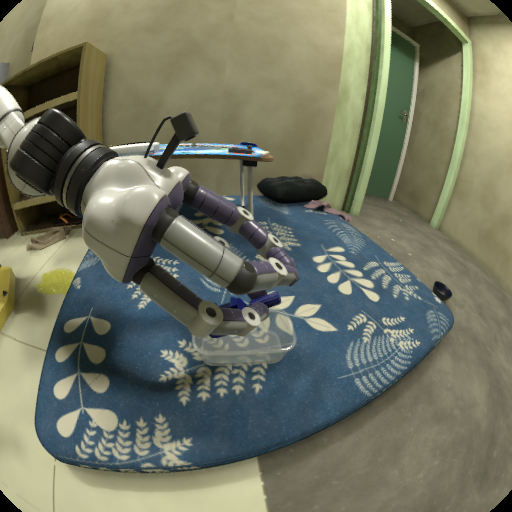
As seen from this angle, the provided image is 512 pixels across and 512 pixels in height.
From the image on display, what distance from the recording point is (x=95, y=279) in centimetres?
42.6

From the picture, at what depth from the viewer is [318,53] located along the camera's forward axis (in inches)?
29.29

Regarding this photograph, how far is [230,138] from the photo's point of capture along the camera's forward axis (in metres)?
1.005

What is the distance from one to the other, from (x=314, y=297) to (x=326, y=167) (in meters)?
0.992

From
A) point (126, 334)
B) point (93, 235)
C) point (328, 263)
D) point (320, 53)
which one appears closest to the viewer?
point (93, 235)

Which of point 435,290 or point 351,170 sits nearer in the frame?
point 435,290

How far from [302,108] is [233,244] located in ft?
2.981

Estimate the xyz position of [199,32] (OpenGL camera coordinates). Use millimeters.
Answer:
(-291, 1153, -601)

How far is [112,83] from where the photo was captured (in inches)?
25.10

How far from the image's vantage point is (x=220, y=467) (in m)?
0.218

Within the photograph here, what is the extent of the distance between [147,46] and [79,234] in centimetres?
103.0

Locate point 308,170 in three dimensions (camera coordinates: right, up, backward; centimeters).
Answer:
(31.8, 51.8, -116.8)

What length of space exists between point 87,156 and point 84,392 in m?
0.348

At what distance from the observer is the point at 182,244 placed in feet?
0.506

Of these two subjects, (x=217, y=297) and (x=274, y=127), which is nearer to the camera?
(x=217, y=297)

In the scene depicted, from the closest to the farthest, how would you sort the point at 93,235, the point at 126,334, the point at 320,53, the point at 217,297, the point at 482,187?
the point at 93,235, the point at 126,334, the point at 217,297, the point at 320,53, the point at 482,187

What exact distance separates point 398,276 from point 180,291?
683 mm

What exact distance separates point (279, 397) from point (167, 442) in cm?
18.4

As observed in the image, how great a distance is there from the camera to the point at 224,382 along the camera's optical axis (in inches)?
11.31

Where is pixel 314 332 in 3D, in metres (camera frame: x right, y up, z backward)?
(0.118, -0.154, -0.390)

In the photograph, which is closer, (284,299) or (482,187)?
(284,299)

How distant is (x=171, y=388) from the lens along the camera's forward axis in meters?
0.262

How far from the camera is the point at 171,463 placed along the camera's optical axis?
16.5 cm
